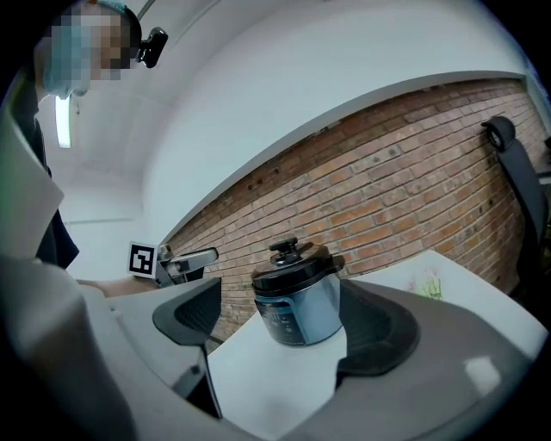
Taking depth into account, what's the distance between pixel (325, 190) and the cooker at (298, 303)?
About 0.48 m.
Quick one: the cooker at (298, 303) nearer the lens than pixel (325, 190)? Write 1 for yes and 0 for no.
1
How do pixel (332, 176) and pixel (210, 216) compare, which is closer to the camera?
Looks like pixel (332, 176).
